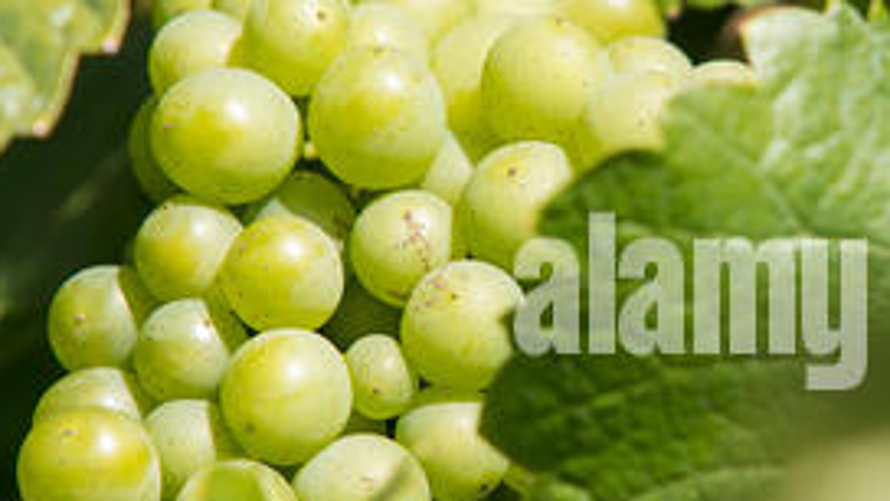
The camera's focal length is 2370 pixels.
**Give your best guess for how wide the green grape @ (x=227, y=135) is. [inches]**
0.5 in.

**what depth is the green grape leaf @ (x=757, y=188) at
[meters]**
0.219 m.

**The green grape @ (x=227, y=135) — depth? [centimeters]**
23.8 cm.

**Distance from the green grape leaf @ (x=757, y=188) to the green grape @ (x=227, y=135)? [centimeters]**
5.6 cm.

